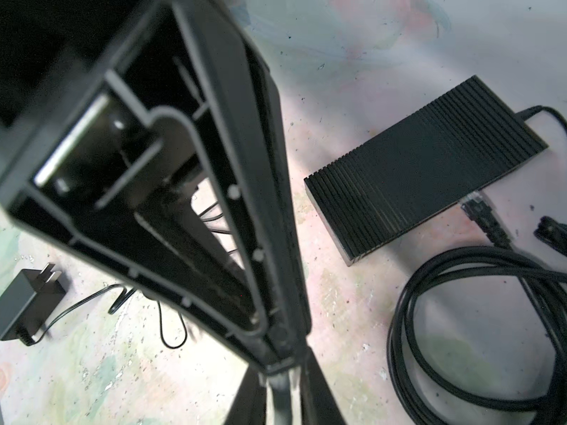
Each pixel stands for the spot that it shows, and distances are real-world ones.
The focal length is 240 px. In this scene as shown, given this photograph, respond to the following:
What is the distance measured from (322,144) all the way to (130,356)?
24.2 centimetres

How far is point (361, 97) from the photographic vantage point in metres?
0.224

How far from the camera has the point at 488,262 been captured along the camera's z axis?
0.521 feet

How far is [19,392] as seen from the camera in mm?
213

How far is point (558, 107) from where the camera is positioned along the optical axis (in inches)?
7.35

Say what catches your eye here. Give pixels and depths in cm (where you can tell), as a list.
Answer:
- power adapter (423,165): 16.9 cm
- black cable (486,323)

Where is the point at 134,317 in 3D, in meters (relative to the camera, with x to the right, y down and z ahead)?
(-0.134, 0.089, 0.210)

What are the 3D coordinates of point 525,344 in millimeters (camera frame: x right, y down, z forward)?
(153, 78, 151)

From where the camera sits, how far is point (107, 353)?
20.5cm

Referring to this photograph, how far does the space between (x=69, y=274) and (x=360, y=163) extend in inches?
11.62

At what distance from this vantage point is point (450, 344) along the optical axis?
15.8 cm

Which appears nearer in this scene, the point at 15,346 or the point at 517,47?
the point at 517,47

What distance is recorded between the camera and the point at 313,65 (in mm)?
245

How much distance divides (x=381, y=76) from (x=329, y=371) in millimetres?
237

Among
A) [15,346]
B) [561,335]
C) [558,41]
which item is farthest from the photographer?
[15,346]

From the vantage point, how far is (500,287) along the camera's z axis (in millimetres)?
162

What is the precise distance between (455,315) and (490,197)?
0.279 feet

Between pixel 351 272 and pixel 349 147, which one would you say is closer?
pixel 351 272
